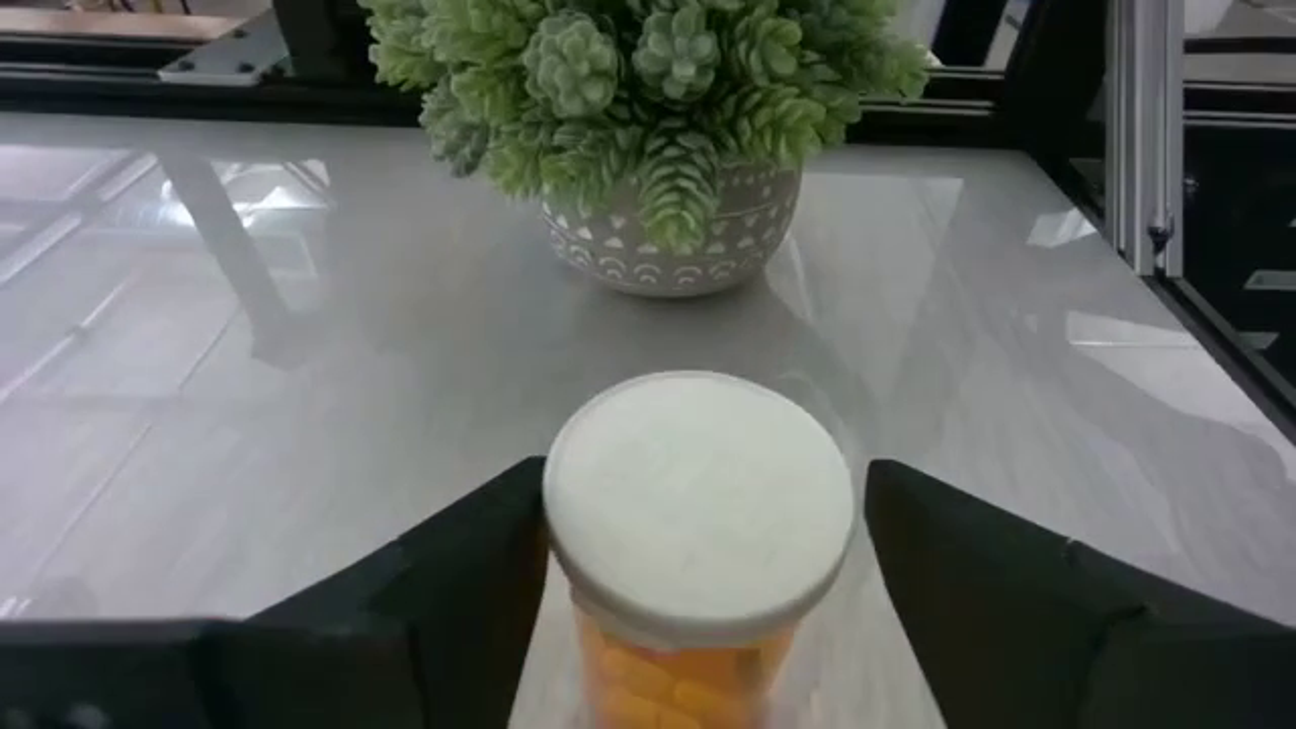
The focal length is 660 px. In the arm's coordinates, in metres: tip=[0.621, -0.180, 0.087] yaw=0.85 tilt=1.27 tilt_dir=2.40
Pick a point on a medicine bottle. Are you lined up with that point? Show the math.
Medicine bottle: pixel (697, 505)
Going straight down, the gripper lands at: (714, 485)
Offset right in the picture ≈ -0.005 m
Offset up in the picture ≈ -0.015 m
Picture right, in the arm's axes = (cos(yaw), sin(yaw)) = (cos(0.85), sin(0.85)) = (0.660, 0.751)
Picture up, in the arm's axes = (-sin(yaw), cos(yaw)) = (-0.751, 0.660)
Move = offset right * picture right + offset up * picture up = -0.005 * (0.660, 0.751) + (-0.015) * (-0.751, 0.660) = (0.008, -0.014) m
New position = tip + move = (0.621, -0.180) + (0.008, -0.014) = (0.629, -0.194) m
Length of the move = sqrt(0.008^2 + (-0.014)^2) = 0.016 m
Lined up (within 0.02 m)? 0.016 < 0.02, so yes
